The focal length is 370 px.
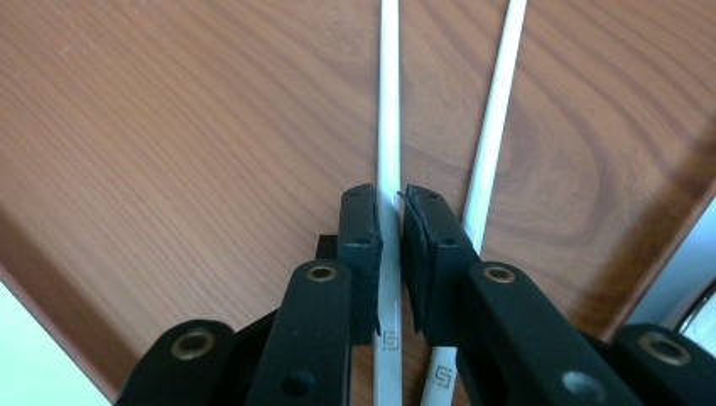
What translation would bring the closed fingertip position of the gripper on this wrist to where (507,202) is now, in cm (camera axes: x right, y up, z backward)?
(3.8, 0.7, -0.3)

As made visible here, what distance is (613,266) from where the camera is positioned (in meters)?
0.11

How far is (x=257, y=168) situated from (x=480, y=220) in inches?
2.79

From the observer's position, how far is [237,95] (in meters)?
0.12

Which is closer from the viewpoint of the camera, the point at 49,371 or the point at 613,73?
the point at 49,371

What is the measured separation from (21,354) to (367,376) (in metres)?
0.10

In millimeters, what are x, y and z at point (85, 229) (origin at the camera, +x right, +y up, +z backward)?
(-83, -8, -111)

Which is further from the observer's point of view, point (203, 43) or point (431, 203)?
point (203, 43)

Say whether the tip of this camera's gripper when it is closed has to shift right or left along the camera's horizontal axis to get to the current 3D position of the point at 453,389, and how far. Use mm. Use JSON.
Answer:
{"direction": "right", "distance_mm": 18}

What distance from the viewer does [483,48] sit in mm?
127

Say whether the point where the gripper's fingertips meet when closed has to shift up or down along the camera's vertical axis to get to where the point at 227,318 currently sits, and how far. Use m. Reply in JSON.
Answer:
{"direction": "down", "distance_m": 0.027}

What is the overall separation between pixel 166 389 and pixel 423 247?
5.1 centimetres

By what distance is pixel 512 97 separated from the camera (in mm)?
123

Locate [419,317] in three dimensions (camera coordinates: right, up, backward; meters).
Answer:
(0.013, -0.024, -0.078)

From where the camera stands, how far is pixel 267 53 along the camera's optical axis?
124mm

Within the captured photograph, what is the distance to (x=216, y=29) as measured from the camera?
12.6cm

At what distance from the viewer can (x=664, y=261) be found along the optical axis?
0.333ft

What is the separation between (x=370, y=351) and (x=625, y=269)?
7.9 cm

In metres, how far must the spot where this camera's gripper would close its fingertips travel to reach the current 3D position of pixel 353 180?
0.02

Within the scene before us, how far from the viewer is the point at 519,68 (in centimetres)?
12.5

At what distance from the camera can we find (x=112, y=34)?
0.409 ft

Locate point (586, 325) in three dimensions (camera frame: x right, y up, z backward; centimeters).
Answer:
(6.5, -3.5, -10.3)

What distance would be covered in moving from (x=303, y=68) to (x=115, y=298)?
9.2 cm
